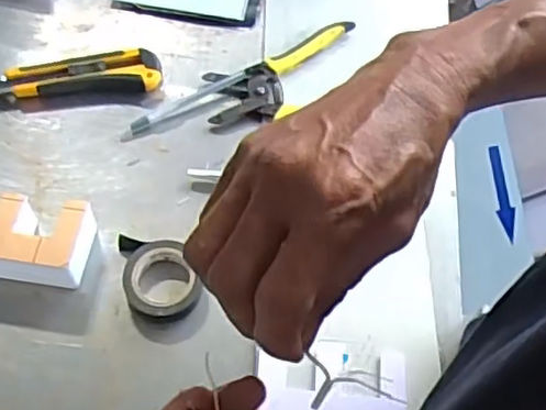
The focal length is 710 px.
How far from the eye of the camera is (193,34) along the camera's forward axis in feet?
2.264

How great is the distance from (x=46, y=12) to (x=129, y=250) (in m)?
0.286

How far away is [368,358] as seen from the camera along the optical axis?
0.543 metres

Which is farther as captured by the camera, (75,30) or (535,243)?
(535,243)

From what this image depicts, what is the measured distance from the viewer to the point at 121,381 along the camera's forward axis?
52.2 centimetres

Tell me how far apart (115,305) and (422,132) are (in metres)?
0.341

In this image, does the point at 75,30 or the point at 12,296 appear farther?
the point at 75,30

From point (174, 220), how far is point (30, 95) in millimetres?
179

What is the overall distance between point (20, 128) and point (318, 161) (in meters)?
0.431

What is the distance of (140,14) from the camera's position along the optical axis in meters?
0.694

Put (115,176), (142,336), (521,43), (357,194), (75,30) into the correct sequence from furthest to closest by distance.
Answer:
(75,30) → (115,176) → (142,336) → (521,43) → (357,194)

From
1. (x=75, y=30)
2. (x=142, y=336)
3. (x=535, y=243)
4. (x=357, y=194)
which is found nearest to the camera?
(x=357, y=194)

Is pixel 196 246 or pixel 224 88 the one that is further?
pixel 224 88

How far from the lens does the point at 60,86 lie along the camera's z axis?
0.635 m

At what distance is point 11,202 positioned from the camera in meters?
0.547

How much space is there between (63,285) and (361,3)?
43.0 centimetres

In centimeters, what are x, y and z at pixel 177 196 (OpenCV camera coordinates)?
(-8.1, -0.8, 60.4)

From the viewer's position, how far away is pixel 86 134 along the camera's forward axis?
2.065 feet

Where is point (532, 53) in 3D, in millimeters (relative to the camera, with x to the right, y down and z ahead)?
(122, -71, 328)

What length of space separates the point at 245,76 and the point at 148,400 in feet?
0.979

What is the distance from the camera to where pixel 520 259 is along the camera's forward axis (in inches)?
54.86

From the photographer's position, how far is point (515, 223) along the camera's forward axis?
4.597 ft

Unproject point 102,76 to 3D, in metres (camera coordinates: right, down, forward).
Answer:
(-0.154, -0.117, 0.637)
